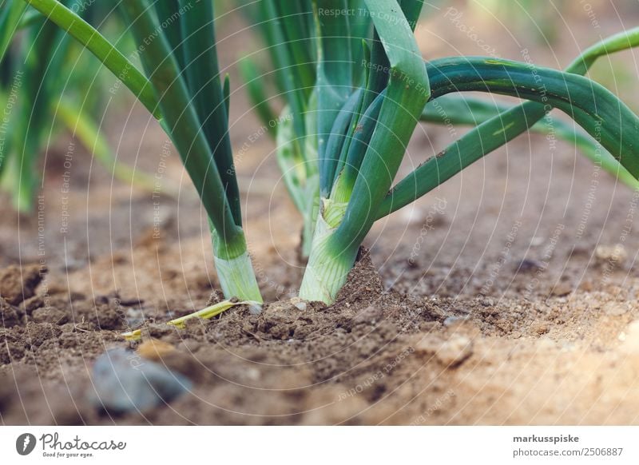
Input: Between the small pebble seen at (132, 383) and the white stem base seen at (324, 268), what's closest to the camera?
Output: the small pebble
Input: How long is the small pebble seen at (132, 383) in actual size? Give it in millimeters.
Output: about 37 millimeters
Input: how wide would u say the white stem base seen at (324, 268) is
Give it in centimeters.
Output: about 1.9 centimeters
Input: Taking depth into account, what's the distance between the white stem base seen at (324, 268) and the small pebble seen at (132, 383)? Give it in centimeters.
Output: about 10.4 centimeters
